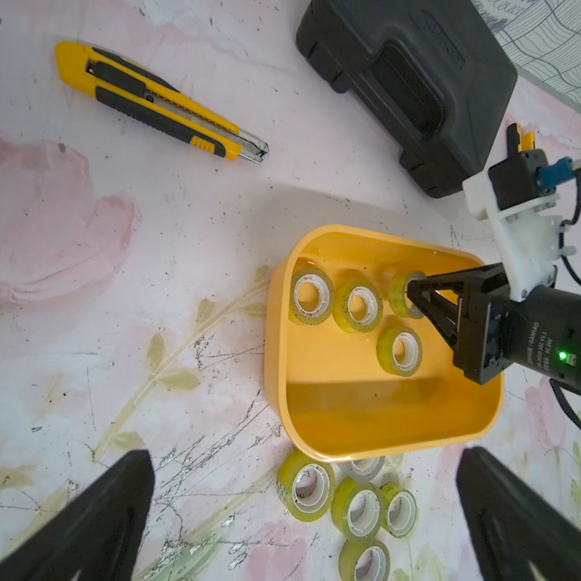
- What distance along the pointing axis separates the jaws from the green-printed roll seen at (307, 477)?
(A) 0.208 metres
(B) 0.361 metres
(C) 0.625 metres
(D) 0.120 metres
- (D)
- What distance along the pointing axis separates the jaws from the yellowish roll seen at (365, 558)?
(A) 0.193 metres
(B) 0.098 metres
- (B)
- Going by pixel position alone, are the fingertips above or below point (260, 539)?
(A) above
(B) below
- (A)
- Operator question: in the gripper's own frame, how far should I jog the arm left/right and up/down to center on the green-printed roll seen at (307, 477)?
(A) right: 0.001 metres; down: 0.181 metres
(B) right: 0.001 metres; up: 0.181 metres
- (A)
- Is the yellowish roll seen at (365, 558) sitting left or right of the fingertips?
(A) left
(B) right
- (B)
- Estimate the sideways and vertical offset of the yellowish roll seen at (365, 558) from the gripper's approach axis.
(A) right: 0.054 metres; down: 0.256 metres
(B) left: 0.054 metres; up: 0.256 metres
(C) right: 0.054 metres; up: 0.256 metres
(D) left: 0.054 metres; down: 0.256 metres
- (A)
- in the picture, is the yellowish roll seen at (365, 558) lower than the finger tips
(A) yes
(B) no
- (A)
